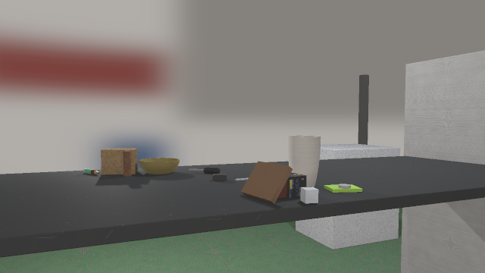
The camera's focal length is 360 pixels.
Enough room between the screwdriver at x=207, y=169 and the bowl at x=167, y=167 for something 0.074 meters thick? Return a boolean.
False
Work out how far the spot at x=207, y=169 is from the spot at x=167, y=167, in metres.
0.136
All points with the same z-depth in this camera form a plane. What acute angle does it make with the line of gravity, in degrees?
2
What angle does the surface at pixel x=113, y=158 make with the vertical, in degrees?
0
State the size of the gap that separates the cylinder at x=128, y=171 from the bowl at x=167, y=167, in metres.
0.037
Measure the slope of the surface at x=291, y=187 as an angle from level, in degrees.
90
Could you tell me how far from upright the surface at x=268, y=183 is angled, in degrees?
35
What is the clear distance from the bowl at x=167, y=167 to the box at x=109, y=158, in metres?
0.009
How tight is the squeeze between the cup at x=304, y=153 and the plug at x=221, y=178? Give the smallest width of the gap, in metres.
0.197
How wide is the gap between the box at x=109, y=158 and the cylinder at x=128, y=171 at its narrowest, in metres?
0.025
